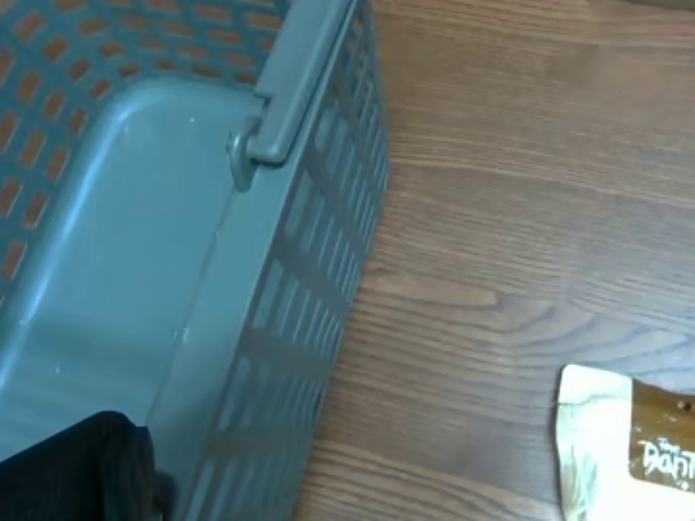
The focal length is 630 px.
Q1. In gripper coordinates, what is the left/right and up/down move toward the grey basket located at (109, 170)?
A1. left 0.244 m and down 0.092 m

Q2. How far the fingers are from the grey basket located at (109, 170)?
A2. 0.446 m

